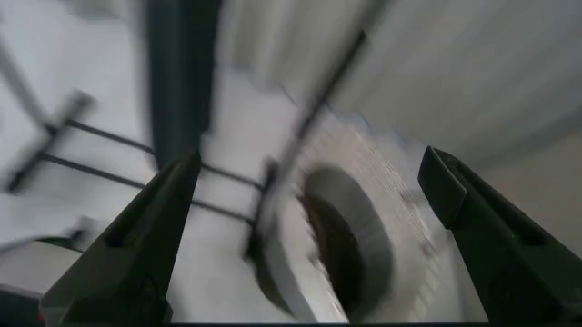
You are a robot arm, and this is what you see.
| lens-to-spot at pixel (511,193) distance | 1143mm |
| depth at the spot at pixel (36,26) | 1128mm |
| distance from the spot at pixel (36,26) to the spot at pixel (511,193) | 1966mm |
| estimated 3D distance, the spot at pixel (373,97) to the spot at pixel (482,24) | 480mm |
| nearer the camera, the spot at pixel (482,24) or the spot at pixel (398,232) | the spot at pixel (398,232) |
| the spot at pixel (233,16) depth estimate | 1113mm |
| nearer to lens (the spot at pixel (266,292) / the spot at pixel (373,97)) | the spot at pixel (266,292) |
